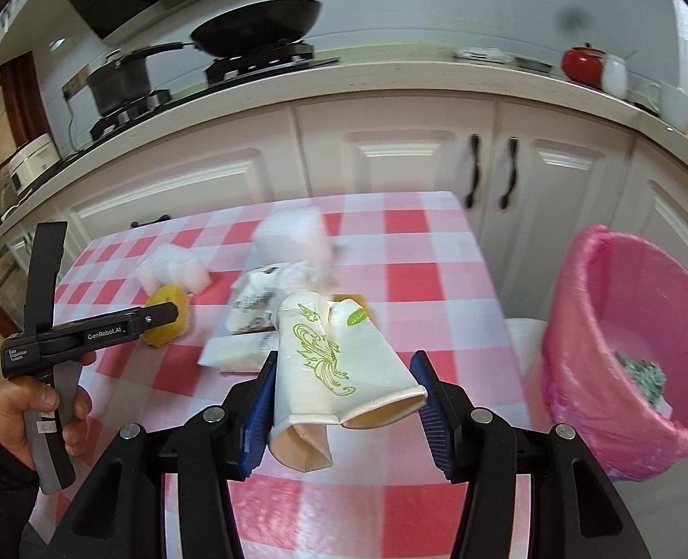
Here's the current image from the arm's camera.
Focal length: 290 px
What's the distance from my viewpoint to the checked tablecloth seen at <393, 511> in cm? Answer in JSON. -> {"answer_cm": 14.9}
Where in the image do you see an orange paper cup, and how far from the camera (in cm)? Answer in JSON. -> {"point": null, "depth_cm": null}
